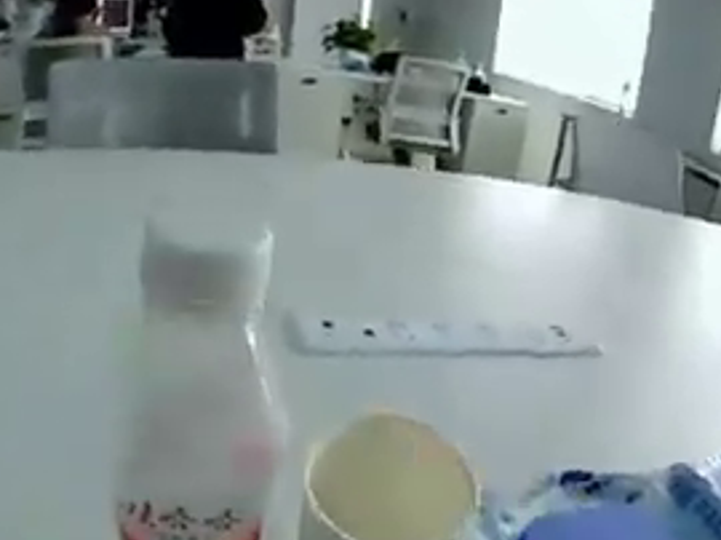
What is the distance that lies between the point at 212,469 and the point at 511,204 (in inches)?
34.13

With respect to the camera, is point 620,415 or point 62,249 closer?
point 620,415

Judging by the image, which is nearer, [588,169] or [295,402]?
[295,402]

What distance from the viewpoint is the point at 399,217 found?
29.32 inches

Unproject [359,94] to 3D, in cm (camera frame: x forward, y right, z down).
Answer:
(340.0, 1.9, -108.4)

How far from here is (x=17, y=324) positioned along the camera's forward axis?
0.37m

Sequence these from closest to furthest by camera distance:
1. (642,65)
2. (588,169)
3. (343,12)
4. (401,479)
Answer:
(401,479)
(588,169)
(642,65)
(343,12)

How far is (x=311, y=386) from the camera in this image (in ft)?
1.23

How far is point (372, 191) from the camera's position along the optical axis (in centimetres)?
83.8

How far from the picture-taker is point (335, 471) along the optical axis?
8.67 inches

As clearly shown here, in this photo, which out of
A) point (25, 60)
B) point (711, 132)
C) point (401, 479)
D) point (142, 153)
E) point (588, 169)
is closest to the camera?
point (401, 479)

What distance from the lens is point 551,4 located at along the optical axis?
3.71 meters

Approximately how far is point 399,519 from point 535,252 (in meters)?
0.56

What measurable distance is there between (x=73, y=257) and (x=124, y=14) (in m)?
2.95

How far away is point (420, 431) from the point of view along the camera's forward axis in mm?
226

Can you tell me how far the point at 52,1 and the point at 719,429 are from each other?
3.33 metres

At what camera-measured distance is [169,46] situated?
243.4cm

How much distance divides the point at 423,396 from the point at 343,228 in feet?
1.03

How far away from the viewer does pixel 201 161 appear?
0.86 m

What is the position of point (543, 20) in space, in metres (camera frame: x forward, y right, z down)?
(3.812, 1.436, -1.870)

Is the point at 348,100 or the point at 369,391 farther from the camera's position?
the point at 348,100

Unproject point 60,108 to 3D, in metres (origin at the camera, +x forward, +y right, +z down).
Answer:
(0.887, -0.526, -0.307)

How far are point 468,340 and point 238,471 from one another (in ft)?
1.17
